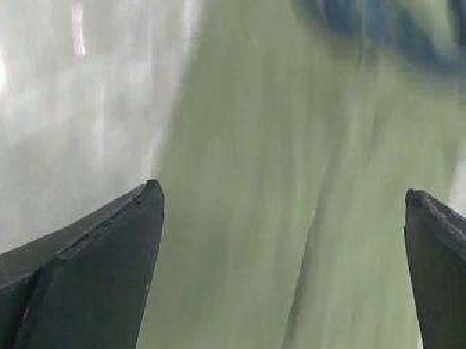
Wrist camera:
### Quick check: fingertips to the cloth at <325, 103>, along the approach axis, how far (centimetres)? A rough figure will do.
19 cm

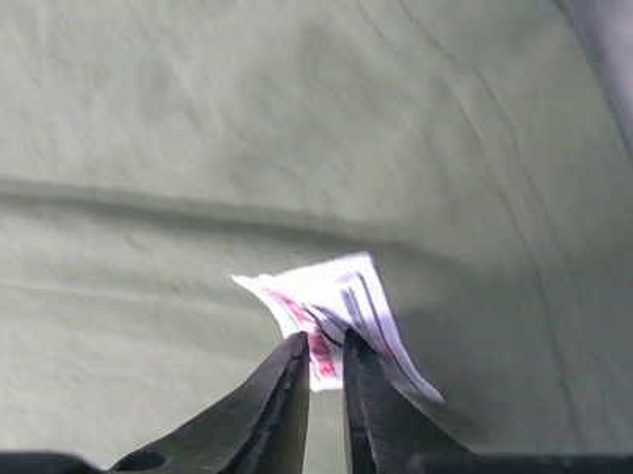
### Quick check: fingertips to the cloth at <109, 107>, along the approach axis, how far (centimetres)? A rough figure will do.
5 cm

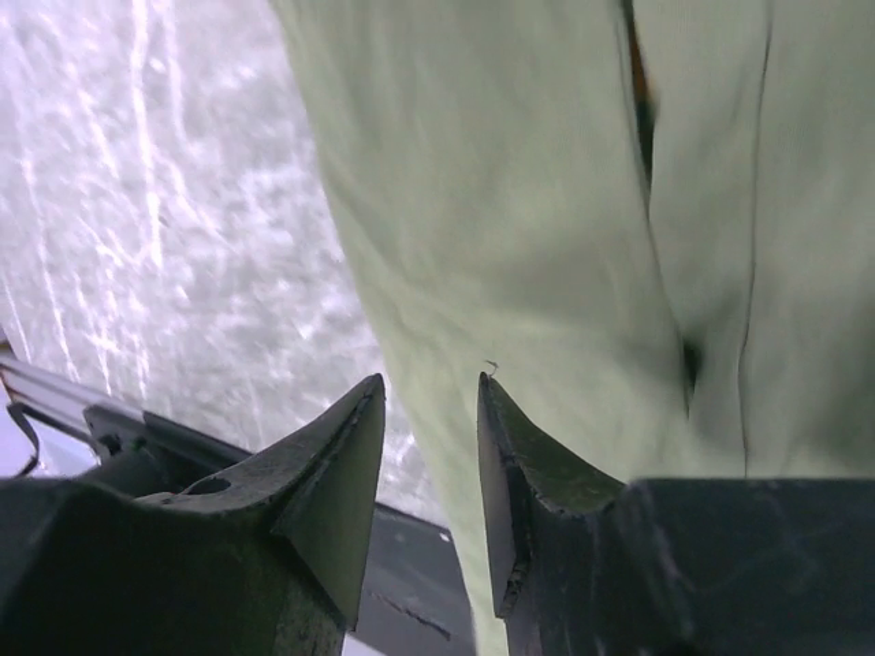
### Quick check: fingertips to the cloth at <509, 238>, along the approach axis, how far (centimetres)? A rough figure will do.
6 cm

